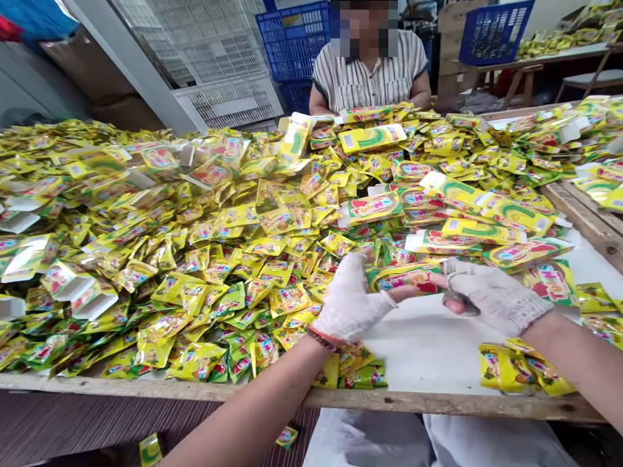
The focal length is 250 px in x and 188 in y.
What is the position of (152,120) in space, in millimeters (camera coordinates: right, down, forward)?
(-1281, -1227, 2446)

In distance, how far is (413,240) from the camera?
430 mm

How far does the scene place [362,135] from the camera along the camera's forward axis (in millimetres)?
501

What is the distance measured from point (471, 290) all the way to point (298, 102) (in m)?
2.452

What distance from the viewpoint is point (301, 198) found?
0.508 m

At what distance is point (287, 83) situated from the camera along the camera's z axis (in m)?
1.902

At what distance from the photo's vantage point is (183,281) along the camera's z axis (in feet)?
1.436

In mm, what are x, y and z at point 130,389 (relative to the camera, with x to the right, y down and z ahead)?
(-229, 269, 340)

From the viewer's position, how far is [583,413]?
0.176 m

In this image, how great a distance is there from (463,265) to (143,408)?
4.420ft

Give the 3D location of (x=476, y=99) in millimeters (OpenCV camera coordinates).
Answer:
(1729, -1844, 2563)

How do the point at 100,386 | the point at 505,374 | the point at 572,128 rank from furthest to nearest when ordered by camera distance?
the point at 572,128 > the point at 100,386 > the point at 505,374

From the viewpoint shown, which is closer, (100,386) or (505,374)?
(505,374)

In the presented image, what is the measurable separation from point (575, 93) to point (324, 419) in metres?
3.070

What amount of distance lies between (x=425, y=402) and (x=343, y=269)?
20.3 centimetres

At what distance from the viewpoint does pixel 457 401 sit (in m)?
0.215

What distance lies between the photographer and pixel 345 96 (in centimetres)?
104.8

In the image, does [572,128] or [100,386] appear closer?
[100,386]

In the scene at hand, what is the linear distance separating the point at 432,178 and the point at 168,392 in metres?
0.573

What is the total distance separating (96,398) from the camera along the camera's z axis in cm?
107.2

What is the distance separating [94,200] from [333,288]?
2.033ft

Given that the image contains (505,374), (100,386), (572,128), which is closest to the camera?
(505,374)

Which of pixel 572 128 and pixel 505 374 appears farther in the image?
pixel 572 128
